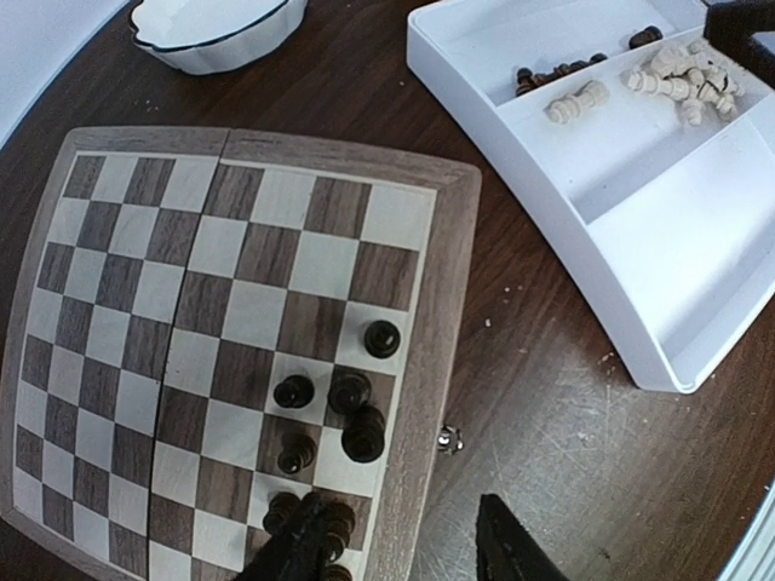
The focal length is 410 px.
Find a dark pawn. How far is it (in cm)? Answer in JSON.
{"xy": [365, 432], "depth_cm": 14.2}
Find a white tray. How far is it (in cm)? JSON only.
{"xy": [652, 206], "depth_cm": 22.7}
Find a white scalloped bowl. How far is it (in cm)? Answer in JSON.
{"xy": [233, 45], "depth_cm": 20.6}
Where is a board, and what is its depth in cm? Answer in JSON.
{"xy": [208, 265], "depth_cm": 19.5}
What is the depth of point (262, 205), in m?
0.20
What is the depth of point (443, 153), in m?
0.23
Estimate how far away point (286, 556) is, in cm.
6.4
